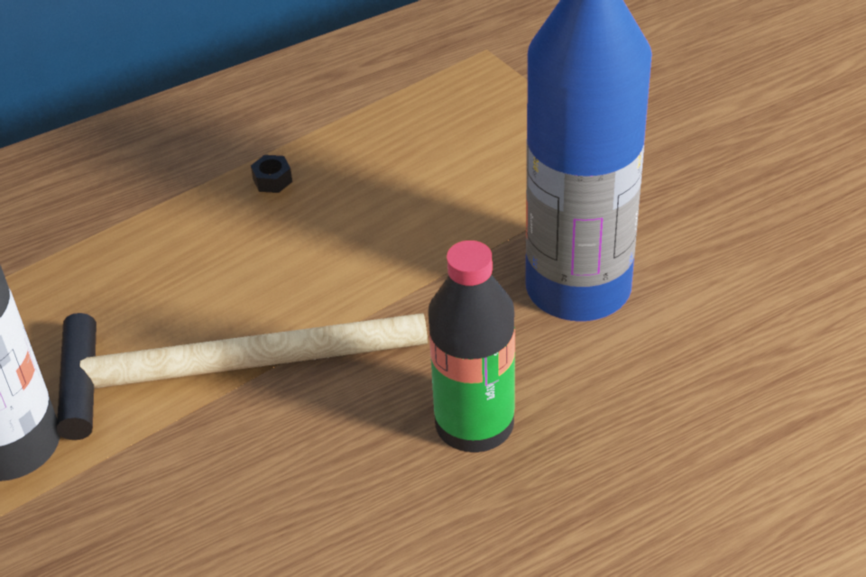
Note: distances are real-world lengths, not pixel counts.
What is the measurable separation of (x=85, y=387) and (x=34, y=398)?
0.203ft

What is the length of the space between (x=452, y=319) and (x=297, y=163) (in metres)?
0.382

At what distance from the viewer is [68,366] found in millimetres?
1082

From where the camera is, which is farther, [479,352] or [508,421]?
[508,421]

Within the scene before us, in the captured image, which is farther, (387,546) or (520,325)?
(520,325)

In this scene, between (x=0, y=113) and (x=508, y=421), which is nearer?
(x=508, y=421)

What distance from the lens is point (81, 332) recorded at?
1.108 meters

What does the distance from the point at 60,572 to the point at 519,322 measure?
15.83 inches

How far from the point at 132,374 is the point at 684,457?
42.6cm

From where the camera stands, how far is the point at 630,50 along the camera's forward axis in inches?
37.99

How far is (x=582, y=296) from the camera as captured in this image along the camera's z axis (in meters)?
1.108

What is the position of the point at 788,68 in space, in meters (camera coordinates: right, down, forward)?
(0.345, -0.214, 1.353)

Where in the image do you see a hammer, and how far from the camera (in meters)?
(207,358), 1.088 meters

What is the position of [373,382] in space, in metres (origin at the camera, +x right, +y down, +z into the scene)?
(-0.047, 0.074, 1.093)

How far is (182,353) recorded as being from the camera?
3.568 feet

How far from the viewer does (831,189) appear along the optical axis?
1.228 meters

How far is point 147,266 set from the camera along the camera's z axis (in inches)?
47.02

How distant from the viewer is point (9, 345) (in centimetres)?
96.6
